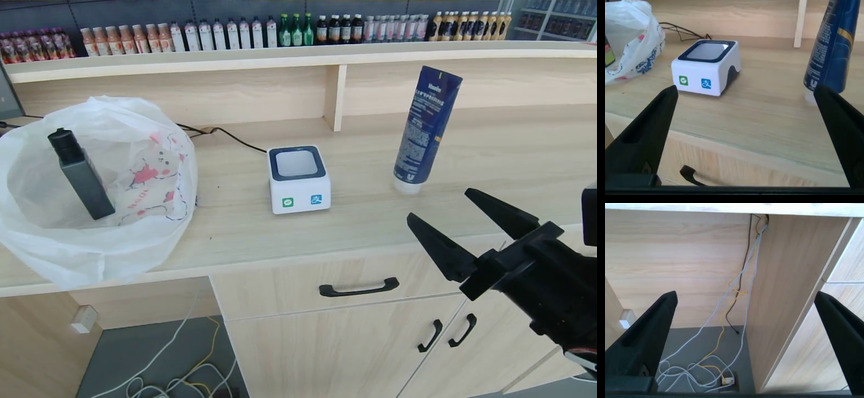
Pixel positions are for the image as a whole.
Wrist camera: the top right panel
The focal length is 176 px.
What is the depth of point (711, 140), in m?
0.23
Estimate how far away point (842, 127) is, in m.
0.09
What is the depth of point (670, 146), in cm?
26.6
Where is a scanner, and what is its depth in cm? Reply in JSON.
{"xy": [706, 66], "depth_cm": 28.7}
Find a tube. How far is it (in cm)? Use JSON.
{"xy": [830, 49], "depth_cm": 20.9}
